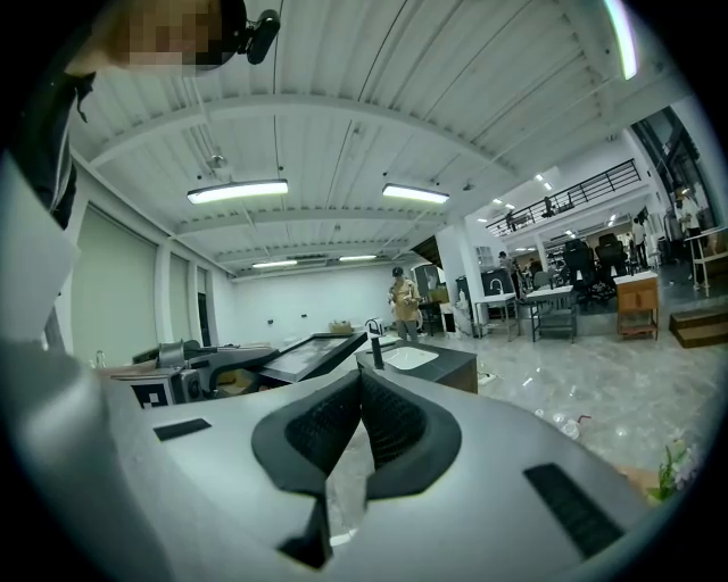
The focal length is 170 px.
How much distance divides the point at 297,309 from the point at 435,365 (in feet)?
15.44

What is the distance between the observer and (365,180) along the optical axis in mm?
2283

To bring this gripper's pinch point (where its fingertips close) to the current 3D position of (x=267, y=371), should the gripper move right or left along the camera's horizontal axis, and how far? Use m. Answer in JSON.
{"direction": "left", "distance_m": 0.098}

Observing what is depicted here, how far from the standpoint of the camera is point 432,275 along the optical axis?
518.3 cm

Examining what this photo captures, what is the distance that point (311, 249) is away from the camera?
4.44 m

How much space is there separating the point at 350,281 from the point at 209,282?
3992mm

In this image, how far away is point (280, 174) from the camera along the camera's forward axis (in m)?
1.84

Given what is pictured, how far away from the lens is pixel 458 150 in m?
1.60

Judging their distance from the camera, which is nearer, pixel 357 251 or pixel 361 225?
pixel 361 225

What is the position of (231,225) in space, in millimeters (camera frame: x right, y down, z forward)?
(-2177, -1029, 2366)

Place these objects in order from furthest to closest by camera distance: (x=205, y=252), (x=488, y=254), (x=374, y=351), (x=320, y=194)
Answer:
(x=488, y=254) > (x=205, y=252) > (x=320, y=194) > (x=374, y=351)

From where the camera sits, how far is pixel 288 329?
4811mm

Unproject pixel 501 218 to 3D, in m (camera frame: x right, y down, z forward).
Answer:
(3.979, -1.971, 3.955)

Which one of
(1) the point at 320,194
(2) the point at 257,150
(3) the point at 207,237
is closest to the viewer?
(2) the point at 257,150

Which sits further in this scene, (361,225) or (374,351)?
(361,225)

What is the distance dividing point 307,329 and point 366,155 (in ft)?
14.97

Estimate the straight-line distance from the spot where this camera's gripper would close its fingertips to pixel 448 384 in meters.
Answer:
0.87

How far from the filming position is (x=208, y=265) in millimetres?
3498

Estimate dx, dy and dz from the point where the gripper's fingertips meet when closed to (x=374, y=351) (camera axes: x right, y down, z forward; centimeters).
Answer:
(8.4, 34.8, 92.0)

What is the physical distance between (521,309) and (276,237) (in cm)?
533.0

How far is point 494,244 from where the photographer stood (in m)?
4.41

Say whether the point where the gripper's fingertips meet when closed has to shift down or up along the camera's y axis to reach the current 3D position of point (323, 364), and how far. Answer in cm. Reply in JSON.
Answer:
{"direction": "down", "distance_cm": 2.7}

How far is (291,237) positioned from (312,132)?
268.4cm

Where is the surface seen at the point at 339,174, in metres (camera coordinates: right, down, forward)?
(-0.311, -1.536, 2.082)

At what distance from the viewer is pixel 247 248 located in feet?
12.40

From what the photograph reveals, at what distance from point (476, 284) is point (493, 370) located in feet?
6.43

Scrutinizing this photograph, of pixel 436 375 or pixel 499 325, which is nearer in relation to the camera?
pixel 436 375
